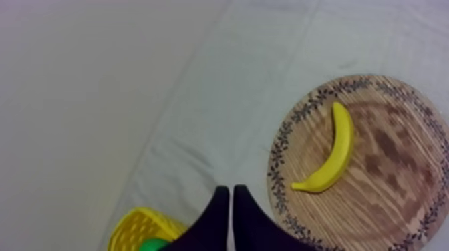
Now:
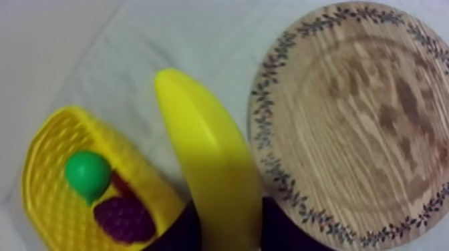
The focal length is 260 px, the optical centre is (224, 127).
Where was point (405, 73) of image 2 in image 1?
[380, 124]
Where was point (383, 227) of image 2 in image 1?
[389, 247]
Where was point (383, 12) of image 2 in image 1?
[354, 81]
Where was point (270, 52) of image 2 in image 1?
[275, 141]
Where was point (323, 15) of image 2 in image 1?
[308, 101]
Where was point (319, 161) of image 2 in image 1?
[325, 211]
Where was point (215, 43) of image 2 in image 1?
[235, 142]
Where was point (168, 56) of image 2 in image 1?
[203, 157]
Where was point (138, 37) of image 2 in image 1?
[177, 145]
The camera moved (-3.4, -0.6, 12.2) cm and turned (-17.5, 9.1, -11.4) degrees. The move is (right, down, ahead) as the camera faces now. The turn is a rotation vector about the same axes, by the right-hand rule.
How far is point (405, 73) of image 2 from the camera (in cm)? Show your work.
Same point in image 1: (380, 124)
Lens distortion: too large to triangulate
Estimated depth ≈ 27.1 cm
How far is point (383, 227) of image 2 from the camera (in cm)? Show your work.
Same point in image 1: (389, 247)
Lens distortion: too large to triangulate
Estimated depth ≈ 26.9 cm
